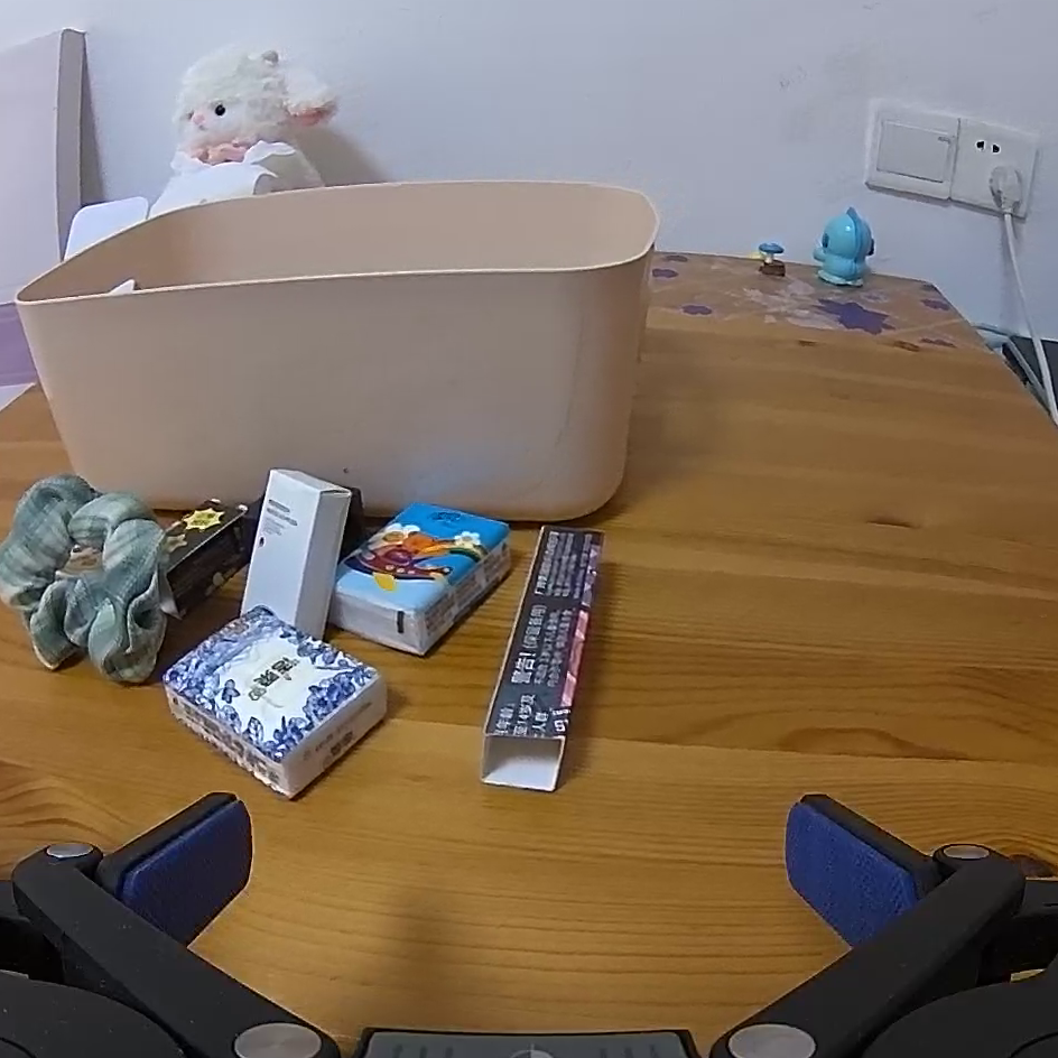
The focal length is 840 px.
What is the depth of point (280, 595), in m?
0.299
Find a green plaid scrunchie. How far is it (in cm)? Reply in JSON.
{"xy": [89, 568], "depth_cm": 29.6}
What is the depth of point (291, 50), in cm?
65.8
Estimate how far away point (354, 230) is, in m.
0.470
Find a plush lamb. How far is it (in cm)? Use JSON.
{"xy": [246, 114], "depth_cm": 61.2}
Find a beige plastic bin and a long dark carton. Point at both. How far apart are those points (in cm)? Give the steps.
Beige plastic bin: pixel (358, 350), depth ≈ 30.6 cm
Long dark carton: pixel (548, 652), depth ≈ 26.9 cm
Difference in the image plane ≈ 13.4 cm
Depth difference = 30.6 - 26.9 = 3.7 cm
Straight-line distance = sqrt(difference in the image plane^2 + depth difference^2) = sqrt(13.4^2 + 3.7^2) = 13.9 cm
